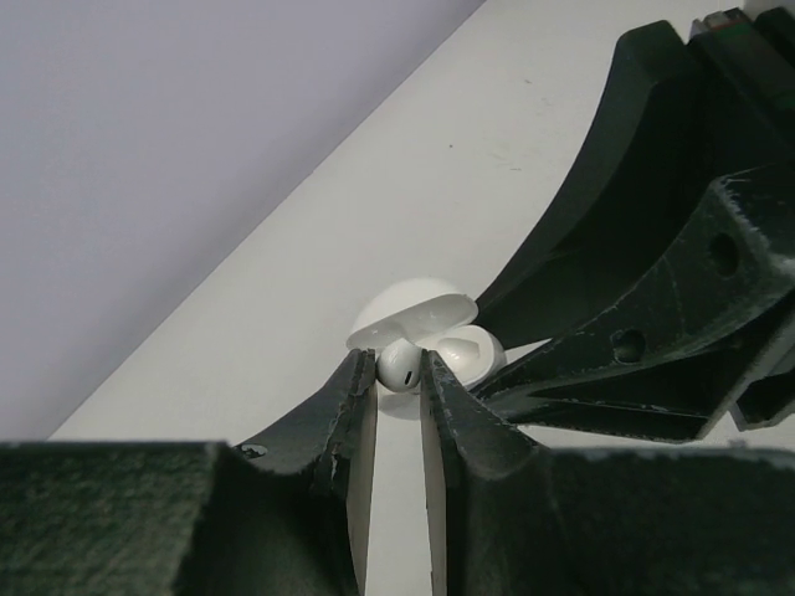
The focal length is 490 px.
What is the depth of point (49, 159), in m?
0.514
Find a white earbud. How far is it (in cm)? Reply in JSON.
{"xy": [399, 360], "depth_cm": 14.2}
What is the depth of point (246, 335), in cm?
55.3
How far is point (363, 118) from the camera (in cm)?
72.6
